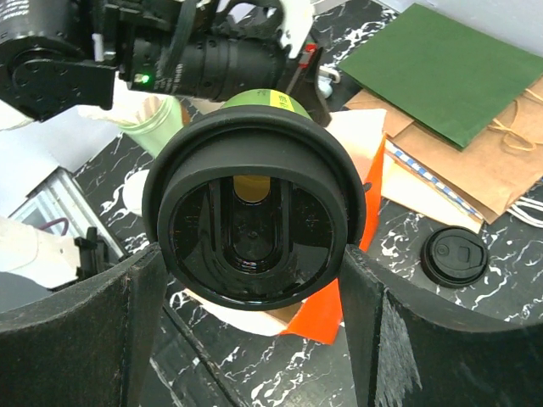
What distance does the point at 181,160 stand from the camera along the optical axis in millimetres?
132

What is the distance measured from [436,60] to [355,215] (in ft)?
1.963

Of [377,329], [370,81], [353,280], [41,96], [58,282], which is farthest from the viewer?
[370,81]

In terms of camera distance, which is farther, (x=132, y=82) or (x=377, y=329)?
(x=132, y=82)

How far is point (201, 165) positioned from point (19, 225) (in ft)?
1.430

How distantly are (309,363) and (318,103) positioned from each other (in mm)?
388

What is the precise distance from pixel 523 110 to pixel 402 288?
2.021ft

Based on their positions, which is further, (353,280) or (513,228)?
(513,228)

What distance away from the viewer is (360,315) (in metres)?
0.115

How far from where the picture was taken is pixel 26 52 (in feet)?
0.690

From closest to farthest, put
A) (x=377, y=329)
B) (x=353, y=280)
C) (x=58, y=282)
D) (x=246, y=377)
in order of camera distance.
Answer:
(x=377, y=329) → (x=353, y=280) → (x=58, y=282) → (x=246, y=377)

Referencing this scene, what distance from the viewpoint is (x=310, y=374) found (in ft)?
1.771

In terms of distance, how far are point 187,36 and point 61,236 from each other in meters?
0.408

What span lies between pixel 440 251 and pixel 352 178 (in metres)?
0.448

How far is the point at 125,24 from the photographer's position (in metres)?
0.230

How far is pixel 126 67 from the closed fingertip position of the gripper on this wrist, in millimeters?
171

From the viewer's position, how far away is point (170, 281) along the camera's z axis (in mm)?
644

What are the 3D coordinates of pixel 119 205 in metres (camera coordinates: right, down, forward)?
(-0.303, 0.004, 0.729)

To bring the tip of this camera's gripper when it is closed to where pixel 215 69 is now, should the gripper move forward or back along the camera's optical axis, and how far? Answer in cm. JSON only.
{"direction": "forward", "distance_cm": 11.5}

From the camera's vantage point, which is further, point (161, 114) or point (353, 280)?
point (161, 114)

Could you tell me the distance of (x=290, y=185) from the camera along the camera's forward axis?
0.126 metres

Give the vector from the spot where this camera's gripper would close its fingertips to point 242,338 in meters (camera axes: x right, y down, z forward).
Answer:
(-0.039, 0.196, 0.432)

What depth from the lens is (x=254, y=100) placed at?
16.2cm

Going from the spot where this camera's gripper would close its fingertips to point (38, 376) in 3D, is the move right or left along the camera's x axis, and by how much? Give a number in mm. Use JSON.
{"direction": "left", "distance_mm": 33}

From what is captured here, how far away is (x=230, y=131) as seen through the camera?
13.0 centimetres

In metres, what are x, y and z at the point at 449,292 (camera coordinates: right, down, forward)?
(0.260, 0.131, 0.534)

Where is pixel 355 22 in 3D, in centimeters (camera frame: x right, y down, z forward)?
(17.2, -37.0, 75.0)
